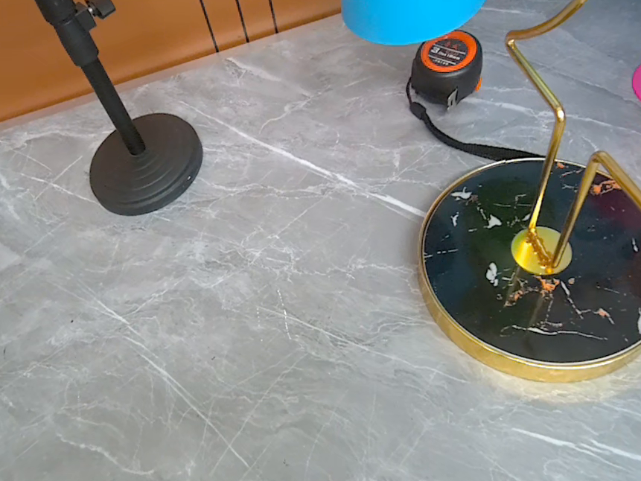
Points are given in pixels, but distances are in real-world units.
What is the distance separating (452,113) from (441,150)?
41 millimetres

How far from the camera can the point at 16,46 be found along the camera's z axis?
21.15 inches

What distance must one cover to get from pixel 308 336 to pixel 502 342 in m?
0.127

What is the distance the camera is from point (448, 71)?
1.425 ft

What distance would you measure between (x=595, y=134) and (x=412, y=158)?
14.0 cm

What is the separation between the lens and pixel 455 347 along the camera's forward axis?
1.108 ft

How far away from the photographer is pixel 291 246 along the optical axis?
0.402 meters

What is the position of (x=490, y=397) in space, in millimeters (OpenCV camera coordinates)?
(104, 92, 317)

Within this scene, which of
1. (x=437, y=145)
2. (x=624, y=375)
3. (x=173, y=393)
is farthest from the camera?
(x=437, y=145)

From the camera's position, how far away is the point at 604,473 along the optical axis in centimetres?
28.7

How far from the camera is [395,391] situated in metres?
0.326

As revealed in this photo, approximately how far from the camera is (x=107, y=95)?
1.335 ft

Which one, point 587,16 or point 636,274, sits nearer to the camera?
point 636,274

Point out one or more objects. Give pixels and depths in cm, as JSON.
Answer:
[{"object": "tape measure", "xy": [450, 68], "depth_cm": 43.6}]

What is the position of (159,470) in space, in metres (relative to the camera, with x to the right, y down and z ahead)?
(-0.108, 0.144, 0.316)

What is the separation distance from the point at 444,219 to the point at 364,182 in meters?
0.083

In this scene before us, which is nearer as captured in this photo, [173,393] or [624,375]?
[624,375]

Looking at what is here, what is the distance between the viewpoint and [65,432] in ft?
1.113
